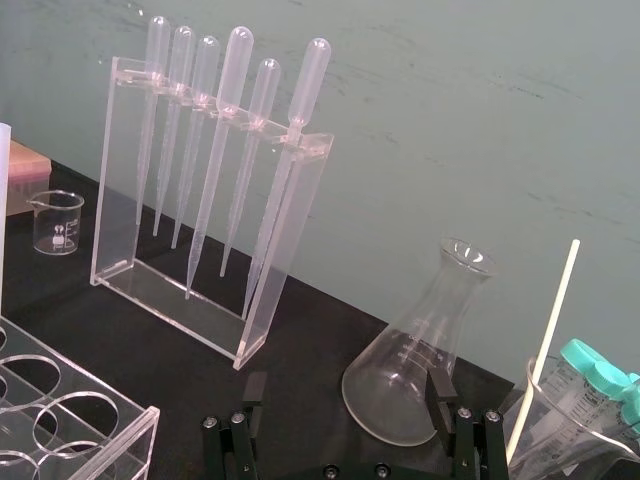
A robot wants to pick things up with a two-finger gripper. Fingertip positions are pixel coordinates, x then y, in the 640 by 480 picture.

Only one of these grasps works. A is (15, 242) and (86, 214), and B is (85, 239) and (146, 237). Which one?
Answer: A

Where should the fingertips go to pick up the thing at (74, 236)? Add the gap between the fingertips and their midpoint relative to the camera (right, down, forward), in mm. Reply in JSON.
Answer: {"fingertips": [[14, 225], [94, 228]], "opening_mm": 62, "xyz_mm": [-249, -18, 363]}

